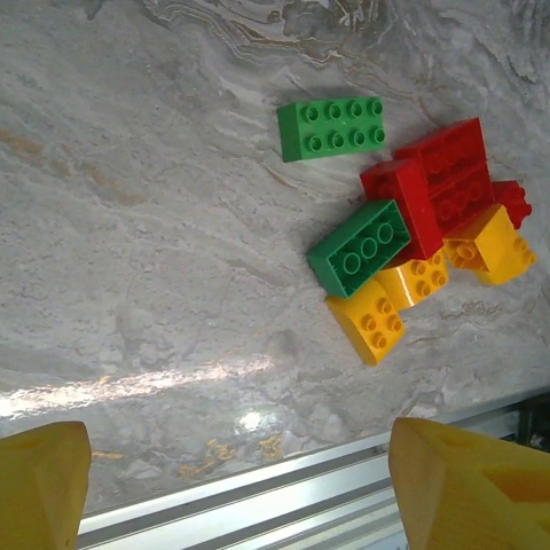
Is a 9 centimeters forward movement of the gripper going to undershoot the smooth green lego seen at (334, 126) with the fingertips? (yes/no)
Yes

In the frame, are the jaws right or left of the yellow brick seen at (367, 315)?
left

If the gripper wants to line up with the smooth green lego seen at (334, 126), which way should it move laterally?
right

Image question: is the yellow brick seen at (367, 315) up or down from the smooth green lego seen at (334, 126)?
down

